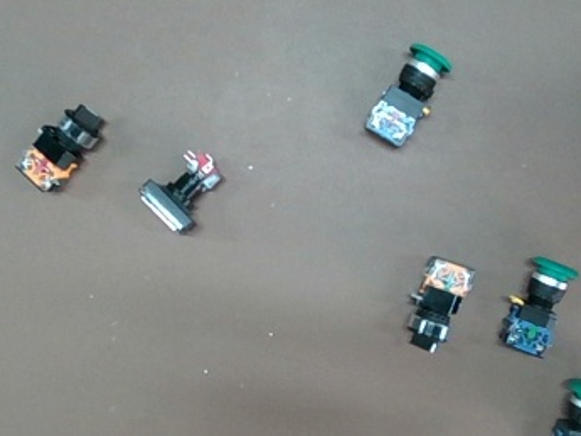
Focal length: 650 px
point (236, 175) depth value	56.6 centimetres.
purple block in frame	No.
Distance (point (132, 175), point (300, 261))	16.4 centimetres.
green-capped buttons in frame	Yes.
